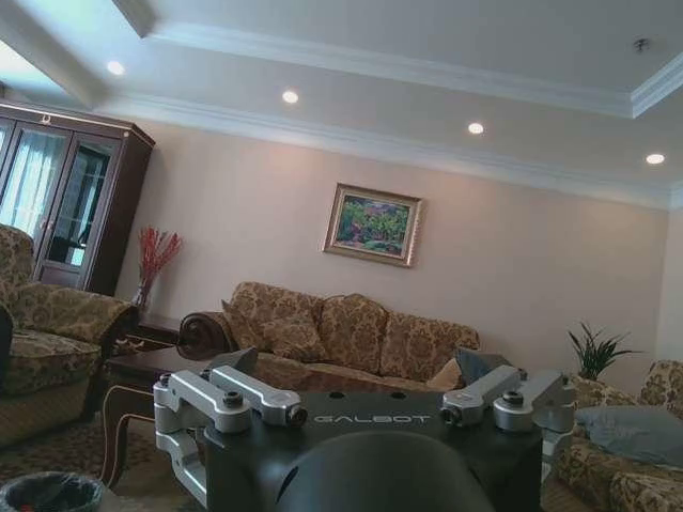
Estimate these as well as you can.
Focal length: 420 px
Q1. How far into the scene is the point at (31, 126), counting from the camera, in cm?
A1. It's roughly 351.0 cm from the lens.

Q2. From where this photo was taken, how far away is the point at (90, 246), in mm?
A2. Its depth is about 3386 mm.

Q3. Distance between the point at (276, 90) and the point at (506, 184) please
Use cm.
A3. ~217.5 cm

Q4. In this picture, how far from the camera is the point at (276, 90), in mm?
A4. Somewhere near 3421 mm.

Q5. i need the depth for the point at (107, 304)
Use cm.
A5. It's roughly 225.9 cm from the lens.

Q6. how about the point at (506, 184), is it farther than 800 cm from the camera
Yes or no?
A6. No.

